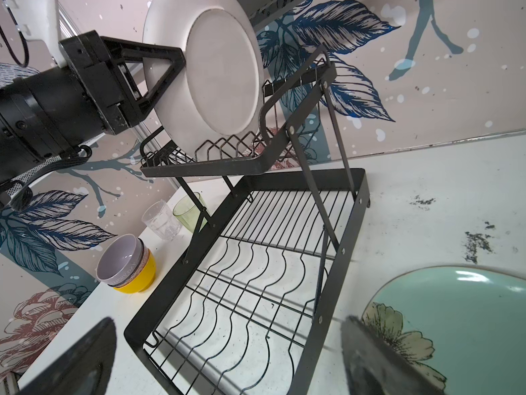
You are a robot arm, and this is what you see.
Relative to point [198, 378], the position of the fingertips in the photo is higher.
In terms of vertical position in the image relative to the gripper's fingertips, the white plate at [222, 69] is further up.
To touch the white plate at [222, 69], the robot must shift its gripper 0 cm to the left, 9 cm up and 26 cm forward.
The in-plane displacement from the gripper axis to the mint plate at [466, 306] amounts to 26 cm to the right and 12 cm down.
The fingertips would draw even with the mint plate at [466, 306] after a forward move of 10 cm.
